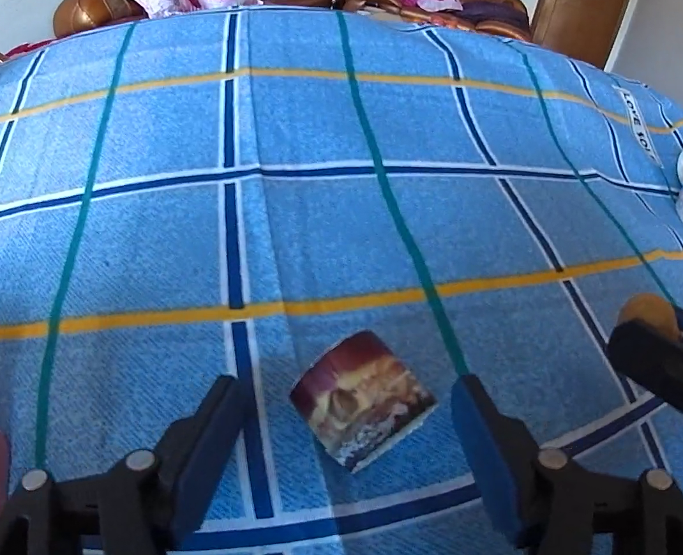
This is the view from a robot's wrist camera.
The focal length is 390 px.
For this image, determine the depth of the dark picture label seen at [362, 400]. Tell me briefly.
That's 0.095m.

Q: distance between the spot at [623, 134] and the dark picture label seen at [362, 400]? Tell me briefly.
Best guess: 0.356m.

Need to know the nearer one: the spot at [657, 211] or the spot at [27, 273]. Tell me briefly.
The spot at [27, 273] is in front.

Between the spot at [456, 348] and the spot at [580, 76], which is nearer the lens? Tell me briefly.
The spot at [456, 348] is the nearer one.

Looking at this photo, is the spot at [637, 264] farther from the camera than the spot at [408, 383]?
yes

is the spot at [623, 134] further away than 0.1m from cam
yes

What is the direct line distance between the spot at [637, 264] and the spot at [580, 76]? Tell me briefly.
Roughly 0.210m.

